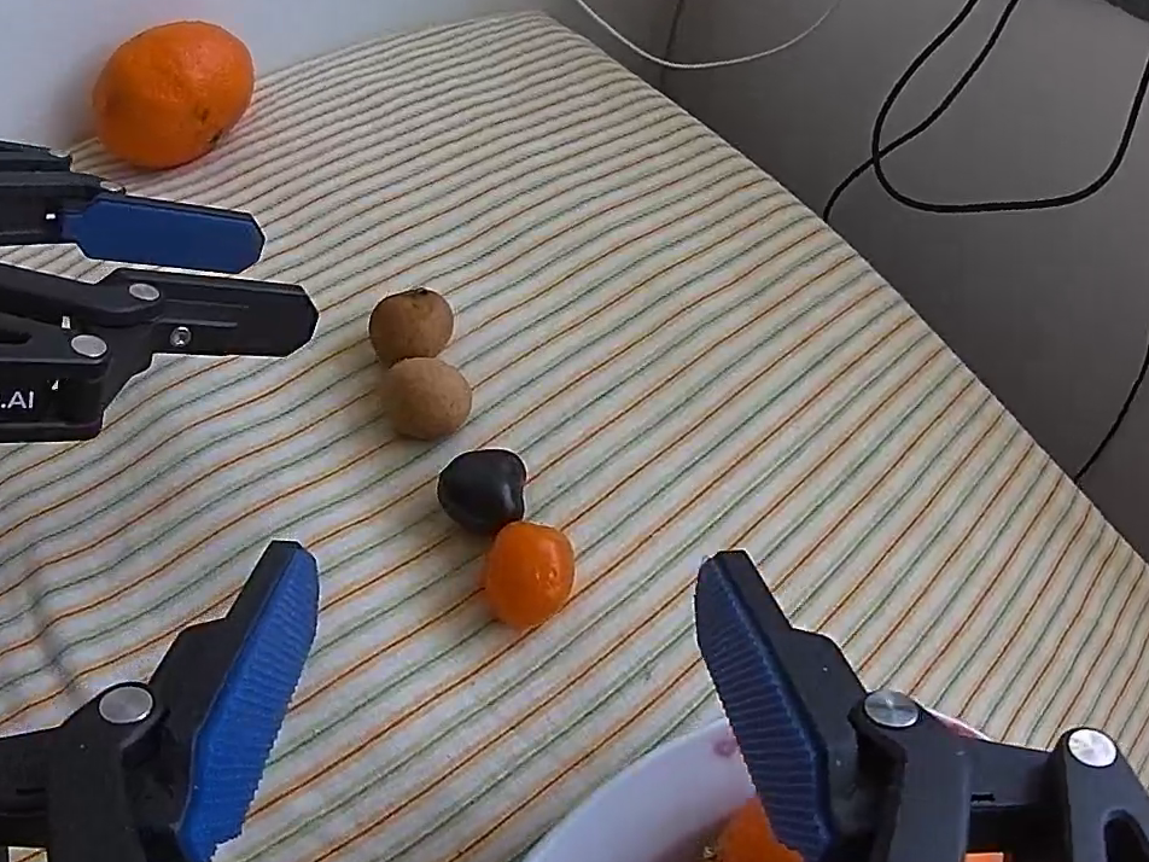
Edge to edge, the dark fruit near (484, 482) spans 0.024 m.
